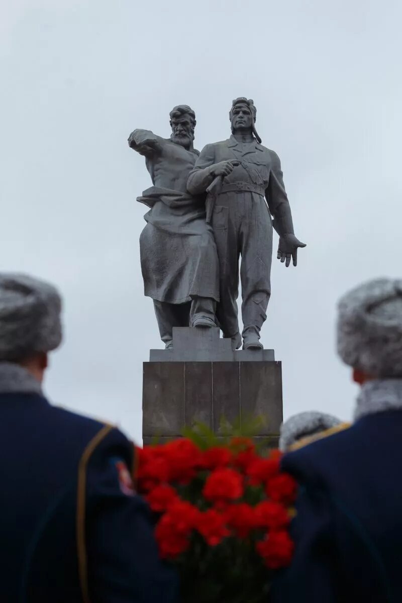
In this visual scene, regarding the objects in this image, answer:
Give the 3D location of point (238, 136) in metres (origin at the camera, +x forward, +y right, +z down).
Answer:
(8.48, 0.32, -1.41)

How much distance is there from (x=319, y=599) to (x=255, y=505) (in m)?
0.37

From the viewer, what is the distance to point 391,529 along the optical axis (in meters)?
2.28

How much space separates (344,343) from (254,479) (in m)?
0.41

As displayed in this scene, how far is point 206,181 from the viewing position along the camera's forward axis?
8.13 meters

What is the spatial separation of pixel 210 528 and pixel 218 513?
0.22ft

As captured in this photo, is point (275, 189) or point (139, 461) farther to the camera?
point (275, 189)

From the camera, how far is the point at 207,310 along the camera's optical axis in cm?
802

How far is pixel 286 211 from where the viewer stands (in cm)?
862

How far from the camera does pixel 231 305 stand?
8.29 meters

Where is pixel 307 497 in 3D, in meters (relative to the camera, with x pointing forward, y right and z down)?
(2.39, 0.26, 0.47)

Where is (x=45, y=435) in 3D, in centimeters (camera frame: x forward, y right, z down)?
(240, -37, 32)

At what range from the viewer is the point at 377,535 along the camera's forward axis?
89.7 inches

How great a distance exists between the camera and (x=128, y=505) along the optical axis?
7.58 feet

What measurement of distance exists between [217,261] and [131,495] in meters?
5.92

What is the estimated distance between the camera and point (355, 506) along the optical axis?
230cm

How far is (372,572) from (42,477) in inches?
31.1

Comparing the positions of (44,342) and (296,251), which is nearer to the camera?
(44,342)

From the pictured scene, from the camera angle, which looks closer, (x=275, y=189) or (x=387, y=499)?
(x=387, y=499)

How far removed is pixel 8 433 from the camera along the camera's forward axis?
240 centimetres

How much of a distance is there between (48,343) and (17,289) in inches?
6.9
